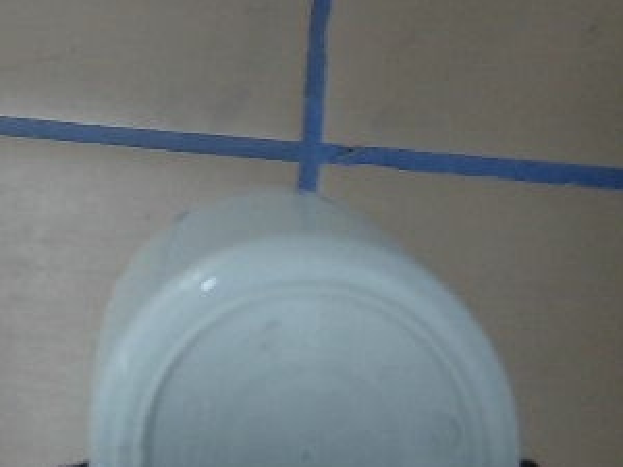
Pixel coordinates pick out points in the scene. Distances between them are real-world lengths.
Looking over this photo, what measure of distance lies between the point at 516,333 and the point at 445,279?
0.133ft

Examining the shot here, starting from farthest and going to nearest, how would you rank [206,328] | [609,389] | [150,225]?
[150,225], [609,389], [206,328]

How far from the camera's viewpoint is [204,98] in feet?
1.59

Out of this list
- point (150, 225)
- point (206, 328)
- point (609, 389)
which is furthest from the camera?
point (150, 225)

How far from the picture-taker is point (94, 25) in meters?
0.49

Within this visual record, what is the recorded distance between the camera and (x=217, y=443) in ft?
0.44

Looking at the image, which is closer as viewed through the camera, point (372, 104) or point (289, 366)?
point (289, 366)

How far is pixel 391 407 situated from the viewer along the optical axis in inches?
5.35

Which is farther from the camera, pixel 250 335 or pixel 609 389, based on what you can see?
pixel 609 389

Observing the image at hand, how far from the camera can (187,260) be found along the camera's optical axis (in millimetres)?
138

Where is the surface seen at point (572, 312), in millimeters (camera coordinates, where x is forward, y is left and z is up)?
(466, -120, -36)

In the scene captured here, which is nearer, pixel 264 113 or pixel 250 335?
pixel 250 335

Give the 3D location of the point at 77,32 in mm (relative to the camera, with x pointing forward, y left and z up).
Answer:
(493, 122, 106)

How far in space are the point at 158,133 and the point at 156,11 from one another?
6.3 cm

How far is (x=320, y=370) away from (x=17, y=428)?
1.411 feet

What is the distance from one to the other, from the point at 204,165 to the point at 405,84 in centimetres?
10.9

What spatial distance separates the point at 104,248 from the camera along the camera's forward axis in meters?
0.50

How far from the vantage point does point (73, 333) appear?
1.680ft

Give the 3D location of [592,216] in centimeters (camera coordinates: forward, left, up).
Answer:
(46.0, -12.9, 0.8)

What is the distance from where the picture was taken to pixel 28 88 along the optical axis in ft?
1.65

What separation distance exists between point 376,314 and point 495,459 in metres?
0.03

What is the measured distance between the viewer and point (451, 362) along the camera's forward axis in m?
0.14

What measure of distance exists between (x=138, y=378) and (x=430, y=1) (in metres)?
0.36
